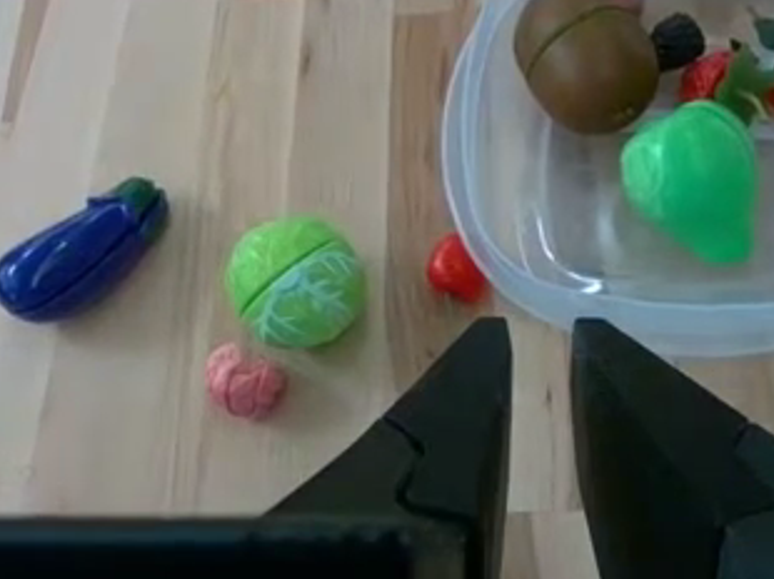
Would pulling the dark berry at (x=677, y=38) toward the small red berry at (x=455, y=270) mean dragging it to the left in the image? yes
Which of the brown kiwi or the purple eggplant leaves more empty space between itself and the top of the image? the purple eggplant
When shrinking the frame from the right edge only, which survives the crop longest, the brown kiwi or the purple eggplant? the purple eggplant
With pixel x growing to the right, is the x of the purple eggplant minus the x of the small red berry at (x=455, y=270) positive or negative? negative
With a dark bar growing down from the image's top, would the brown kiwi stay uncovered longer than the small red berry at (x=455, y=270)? no
